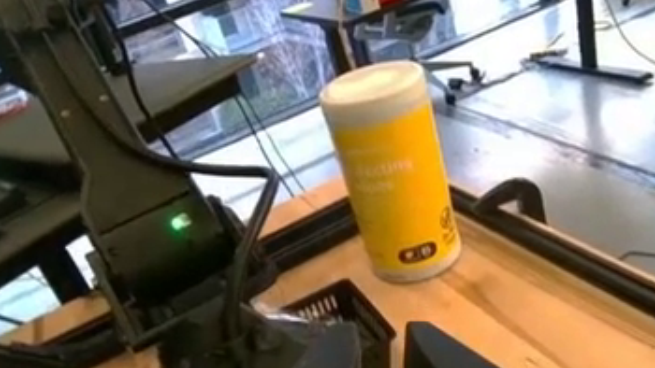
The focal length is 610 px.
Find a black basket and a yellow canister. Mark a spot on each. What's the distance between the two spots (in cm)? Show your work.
Black basket: pixel (339, 303), depth ≈ 60.1 cm
Yellow canister: pixel (377, 105), depth ≈ 55.9 cm
Offset across the image ≈ 19.0 cm
Depth offset = 60.1 − 55.9 = 4.2 cm
Total distance = √(offset across the image² + depth offset²) = √(19.0² + 4.2²) = 19.5 cm
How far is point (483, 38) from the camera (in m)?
4.043
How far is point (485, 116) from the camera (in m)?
3.159
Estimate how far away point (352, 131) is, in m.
0.581
